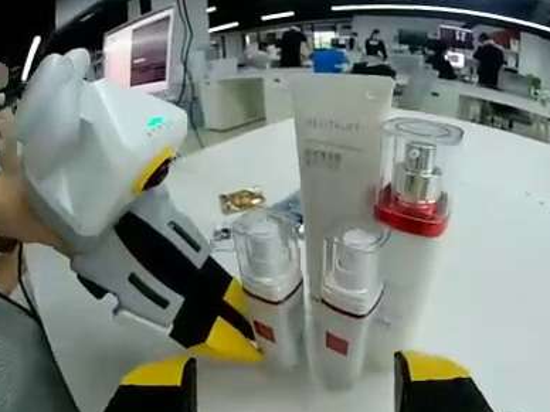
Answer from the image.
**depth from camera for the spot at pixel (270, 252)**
0.14 m

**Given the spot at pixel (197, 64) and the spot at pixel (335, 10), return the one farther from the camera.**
the spot at pixel (335, 10)

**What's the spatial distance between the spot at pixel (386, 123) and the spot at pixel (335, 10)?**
5.67 m

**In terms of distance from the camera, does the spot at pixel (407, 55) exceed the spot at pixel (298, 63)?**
no

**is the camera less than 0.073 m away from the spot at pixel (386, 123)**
no

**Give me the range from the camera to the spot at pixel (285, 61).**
4.05 m

